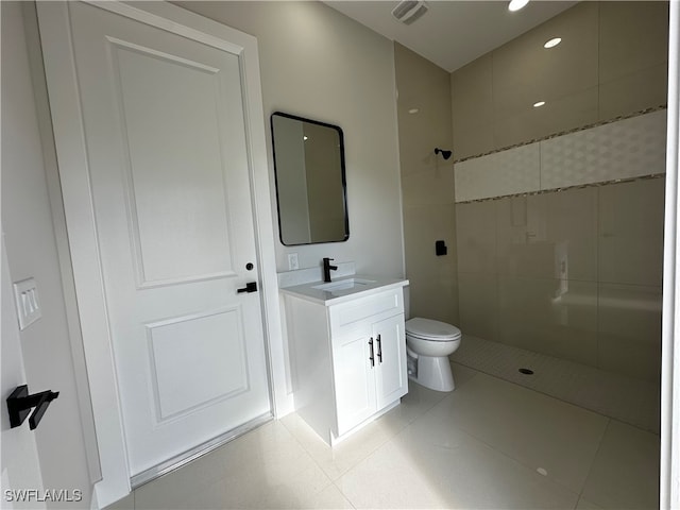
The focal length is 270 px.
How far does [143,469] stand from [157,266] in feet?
3.29

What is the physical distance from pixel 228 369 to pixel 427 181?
220 centimetres

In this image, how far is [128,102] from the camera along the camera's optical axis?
129 centimetres

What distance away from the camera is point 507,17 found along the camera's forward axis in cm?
203

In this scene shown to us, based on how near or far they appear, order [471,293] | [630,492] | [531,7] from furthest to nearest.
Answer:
[471,293] → [531,7] → [630,492]

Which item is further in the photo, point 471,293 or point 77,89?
point 471,293

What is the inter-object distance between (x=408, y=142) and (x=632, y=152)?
4.84 ft

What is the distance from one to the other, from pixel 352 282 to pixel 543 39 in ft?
7.85

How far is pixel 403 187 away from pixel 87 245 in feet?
6.83

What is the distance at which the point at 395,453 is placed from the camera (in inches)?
55.9

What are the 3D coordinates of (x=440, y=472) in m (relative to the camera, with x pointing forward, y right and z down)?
(1.30, 0.48, 1.04)

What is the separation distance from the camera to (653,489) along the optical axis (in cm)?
115

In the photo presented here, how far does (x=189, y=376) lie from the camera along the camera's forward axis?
1466 millimetres

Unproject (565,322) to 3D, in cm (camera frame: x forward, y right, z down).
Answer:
(220, 182, 54)

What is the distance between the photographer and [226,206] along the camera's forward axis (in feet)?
5.12

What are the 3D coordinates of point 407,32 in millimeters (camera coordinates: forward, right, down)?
(2139, 530, -1748)

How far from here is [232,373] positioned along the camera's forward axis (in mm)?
1597

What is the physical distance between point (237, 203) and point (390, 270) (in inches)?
51.2

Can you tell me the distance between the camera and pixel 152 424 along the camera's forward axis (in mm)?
1366

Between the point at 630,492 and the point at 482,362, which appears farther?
the point at 482,362

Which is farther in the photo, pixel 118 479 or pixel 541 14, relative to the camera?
pixel 541 14

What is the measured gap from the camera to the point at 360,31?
2049 mm

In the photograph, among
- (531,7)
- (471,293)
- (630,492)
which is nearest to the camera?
(630,492)
